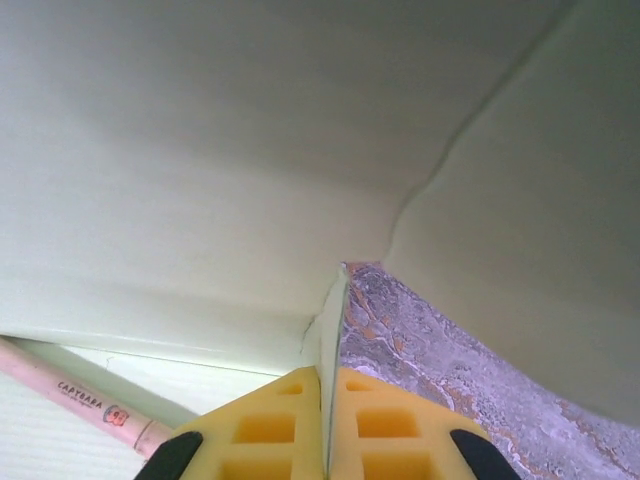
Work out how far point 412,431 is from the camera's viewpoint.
The estimated depth of point 412,431 from the camera is 2.7 inches.

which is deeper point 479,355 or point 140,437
Ranking point 479,355 and point 140,437 by depth, the farther comes out as point 479,355.

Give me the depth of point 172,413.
From the lens, point 172,413 is about 6.6 inches away.

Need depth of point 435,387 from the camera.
In camera coordinates, point 435,387 has a depth of 7.1 inches.

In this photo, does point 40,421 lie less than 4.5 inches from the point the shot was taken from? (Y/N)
N

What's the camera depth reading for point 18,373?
From the viewpoint of this photo, point 18,373 is 6.5 inches away.

